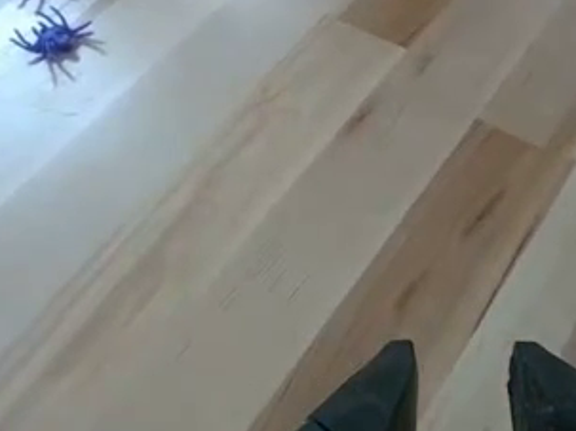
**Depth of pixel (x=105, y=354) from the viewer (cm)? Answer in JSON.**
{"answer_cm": 21.7}

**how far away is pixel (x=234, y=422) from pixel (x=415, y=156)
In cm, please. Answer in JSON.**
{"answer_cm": 11.7}

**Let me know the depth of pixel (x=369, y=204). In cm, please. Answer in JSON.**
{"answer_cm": 22.9}

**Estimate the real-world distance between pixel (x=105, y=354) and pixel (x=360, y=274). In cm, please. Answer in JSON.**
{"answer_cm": 8.9}

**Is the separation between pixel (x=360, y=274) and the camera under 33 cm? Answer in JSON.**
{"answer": true}

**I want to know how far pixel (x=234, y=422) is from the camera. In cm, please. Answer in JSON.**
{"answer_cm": 19.5}

